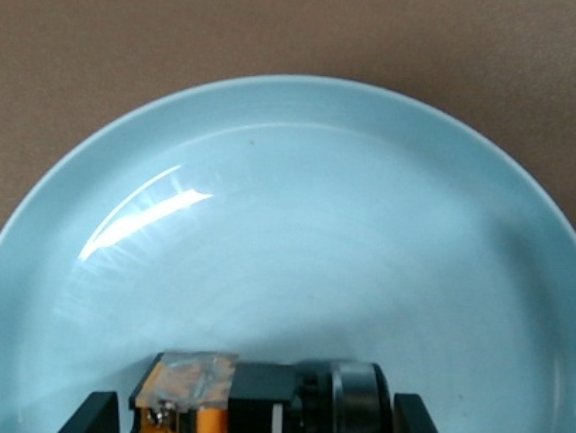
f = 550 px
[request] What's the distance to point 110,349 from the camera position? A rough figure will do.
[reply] Around 16cm.
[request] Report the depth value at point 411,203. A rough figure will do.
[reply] About 16cm.
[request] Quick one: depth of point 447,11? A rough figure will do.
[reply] Estimated at 16cm.
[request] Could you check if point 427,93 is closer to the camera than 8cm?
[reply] nope
